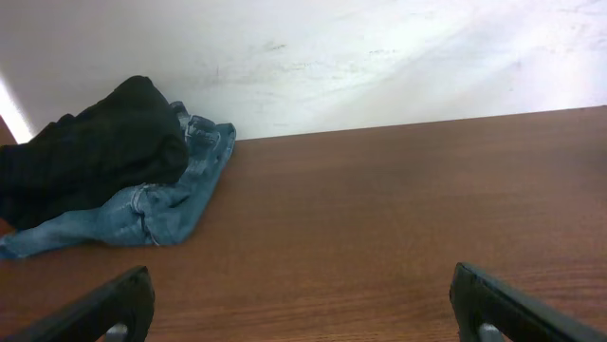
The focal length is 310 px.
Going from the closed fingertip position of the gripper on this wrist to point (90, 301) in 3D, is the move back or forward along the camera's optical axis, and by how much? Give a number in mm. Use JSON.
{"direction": "back", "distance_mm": 25}

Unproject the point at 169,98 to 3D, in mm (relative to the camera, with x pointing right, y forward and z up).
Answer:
(-258, 584, 140)

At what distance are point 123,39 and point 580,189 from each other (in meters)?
0.732

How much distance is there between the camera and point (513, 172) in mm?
443

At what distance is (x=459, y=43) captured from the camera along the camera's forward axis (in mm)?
551

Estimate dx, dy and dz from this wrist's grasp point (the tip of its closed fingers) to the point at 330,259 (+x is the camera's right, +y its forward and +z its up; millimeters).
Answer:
(28, 230, -59)

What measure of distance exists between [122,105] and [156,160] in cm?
14.5

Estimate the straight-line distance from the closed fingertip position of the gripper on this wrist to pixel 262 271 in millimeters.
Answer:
237

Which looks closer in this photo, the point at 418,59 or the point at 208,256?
the point at 208,256

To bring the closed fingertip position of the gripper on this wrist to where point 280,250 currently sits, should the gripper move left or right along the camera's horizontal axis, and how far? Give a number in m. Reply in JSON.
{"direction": "left", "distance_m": 0.026}

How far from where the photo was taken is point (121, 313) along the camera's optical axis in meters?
0.079

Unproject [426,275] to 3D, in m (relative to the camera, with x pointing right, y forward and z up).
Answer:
(0.118, 0.298, -0.100)

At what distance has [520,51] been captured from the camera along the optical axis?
0.561 meters

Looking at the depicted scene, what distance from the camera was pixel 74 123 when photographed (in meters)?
0.385

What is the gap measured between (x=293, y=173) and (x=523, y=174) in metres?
0.334

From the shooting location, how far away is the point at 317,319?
0.266 m

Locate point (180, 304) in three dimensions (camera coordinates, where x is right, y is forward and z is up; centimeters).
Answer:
(-11.7, 29.0, -12.5)

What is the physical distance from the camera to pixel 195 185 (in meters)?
0.414

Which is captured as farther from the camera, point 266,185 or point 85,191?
point 266,185

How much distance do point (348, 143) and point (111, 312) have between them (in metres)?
0.516

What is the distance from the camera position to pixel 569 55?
0.567 metres

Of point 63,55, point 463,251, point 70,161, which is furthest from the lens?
point 63,55

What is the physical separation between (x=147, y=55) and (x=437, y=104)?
0.552 metres

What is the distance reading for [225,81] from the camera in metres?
0.571

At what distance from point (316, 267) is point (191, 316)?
12.6cm

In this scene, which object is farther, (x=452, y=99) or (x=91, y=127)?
(x=452, y=99)

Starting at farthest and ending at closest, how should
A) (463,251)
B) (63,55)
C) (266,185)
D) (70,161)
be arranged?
(63,55)
(266,185)
(70,161)
(463,251)
